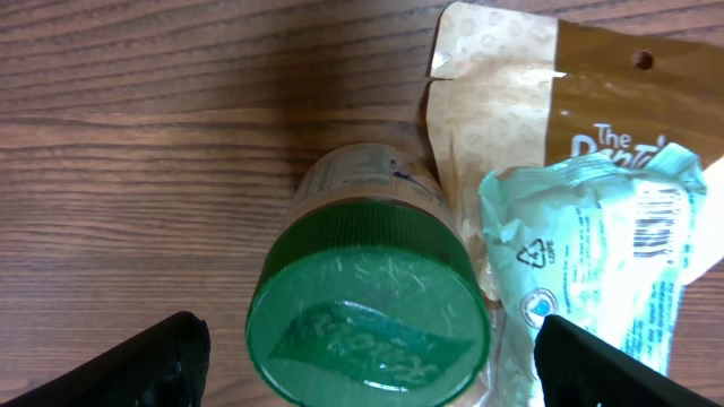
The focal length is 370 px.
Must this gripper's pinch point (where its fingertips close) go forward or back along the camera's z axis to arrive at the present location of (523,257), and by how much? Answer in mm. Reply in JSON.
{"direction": "forward", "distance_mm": 17}

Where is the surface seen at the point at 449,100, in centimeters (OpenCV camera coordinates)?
(3.3, -3.9, 13.9)

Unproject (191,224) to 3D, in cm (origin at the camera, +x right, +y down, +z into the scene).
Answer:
(-8.4, 1.0, 17.9)

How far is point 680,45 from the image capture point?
0.451 feet

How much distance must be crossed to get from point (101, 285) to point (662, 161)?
26.2cm

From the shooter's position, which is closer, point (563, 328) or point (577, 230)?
point (563, 328)

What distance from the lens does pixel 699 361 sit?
21.1 cm

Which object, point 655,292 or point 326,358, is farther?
point 655,292

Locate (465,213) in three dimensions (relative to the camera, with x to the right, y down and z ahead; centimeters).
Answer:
(3.9, 0.3, 14.1)

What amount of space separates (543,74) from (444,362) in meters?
0.105

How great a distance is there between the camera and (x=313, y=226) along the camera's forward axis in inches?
3.70

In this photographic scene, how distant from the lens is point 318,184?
0.121 m

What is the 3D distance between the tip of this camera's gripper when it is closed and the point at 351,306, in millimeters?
10

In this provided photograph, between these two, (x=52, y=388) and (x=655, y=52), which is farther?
(x=655, y=52)

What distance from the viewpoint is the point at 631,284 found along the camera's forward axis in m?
0.122

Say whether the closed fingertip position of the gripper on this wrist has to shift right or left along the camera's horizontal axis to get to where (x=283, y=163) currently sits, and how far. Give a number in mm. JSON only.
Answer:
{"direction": "left", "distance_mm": 34}

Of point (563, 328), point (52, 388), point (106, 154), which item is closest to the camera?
point (52, 388)

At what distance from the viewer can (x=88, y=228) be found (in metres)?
0.181

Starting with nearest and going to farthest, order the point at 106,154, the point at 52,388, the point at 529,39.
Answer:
the point at 52,388, the point at 529,39, the point at 106,154

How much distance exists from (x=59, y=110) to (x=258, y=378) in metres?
0.176

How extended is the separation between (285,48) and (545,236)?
11.6 centimetres

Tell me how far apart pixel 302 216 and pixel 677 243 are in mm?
123

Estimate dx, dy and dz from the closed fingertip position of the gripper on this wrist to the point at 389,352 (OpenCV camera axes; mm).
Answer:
(8, 5, 2)

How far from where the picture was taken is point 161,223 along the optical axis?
17.9cm

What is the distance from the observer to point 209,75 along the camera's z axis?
148 mm

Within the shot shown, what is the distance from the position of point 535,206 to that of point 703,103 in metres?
0.081

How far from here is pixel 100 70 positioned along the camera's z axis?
148 millimetres
